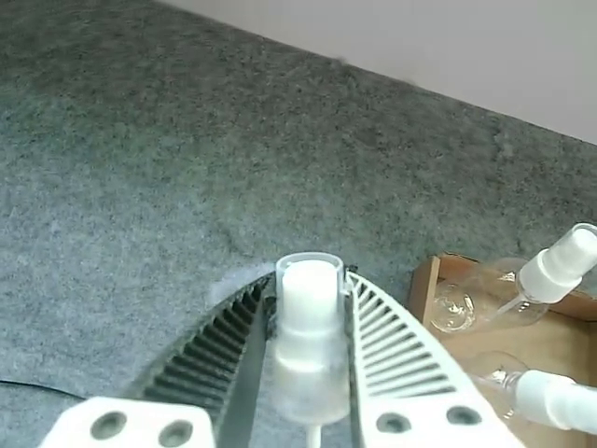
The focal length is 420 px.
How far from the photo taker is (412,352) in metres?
0.096

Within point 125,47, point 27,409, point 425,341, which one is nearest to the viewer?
point 425,341

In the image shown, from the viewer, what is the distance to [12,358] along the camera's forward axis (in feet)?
0.884

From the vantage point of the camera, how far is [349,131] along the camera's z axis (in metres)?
0.354

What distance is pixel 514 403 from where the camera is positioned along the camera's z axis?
0.195m

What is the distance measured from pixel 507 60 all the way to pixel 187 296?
30.1 centimetres

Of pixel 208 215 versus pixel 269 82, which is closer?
pixel 208 215

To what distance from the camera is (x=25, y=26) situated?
0.348m

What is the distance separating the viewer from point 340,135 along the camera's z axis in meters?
0.352

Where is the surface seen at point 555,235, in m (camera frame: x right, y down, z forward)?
(0.210, 0.009, 0.346)

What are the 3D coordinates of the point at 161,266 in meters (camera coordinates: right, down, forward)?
(-0.097, 0.030, 0.300)

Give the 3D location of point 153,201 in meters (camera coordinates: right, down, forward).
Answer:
(-0.108, -0.017, 0.314)

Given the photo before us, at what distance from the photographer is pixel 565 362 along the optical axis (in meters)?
0.311

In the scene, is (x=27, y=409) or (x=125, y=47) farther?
(x=125, y=47)

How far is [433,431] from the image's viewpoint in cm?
7.1

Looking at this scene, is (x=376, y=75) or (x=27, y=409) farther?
(x=376, y=75)

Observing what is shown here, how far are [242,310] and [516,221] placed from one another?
300 millimetres

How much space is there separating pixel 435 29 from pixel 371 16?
49 millimetres

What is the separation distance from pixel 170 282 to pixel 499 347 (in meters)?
0.242

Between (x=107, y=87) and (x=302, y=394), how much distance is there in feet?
1.019

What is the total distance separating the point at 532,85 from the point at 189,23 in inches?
11.50

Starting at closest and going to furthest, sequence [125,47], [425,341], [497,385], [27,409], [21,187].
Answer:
[425,341]
[497,385]
[27,409]
[21,187]
[125,47]

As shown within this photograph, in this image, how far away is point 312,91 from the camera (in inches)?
14.25
